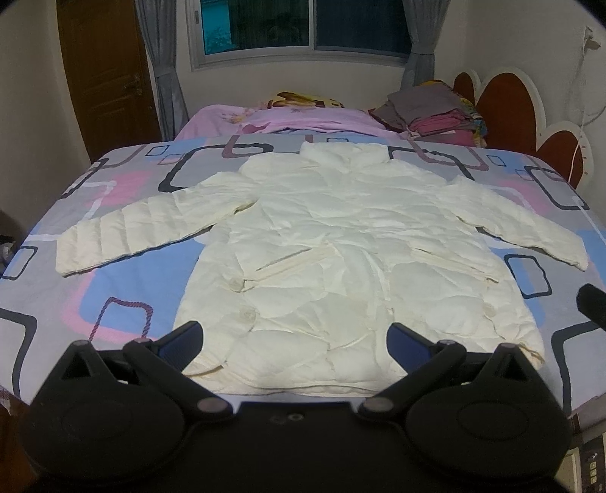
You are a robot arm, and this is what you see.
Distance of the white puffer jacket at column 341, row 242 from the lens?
42.3 cm
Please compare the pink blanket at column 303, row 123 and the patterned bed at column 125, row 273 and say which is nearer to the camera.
the patterned bed
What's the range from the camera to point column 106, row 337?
33.4 cm
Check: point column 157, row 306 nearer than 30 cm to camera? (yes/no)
no
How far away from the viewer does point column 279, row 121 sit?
93.1 cm
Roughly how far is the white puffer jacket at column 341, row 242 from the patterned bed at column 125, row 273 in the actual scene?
36.5 cm
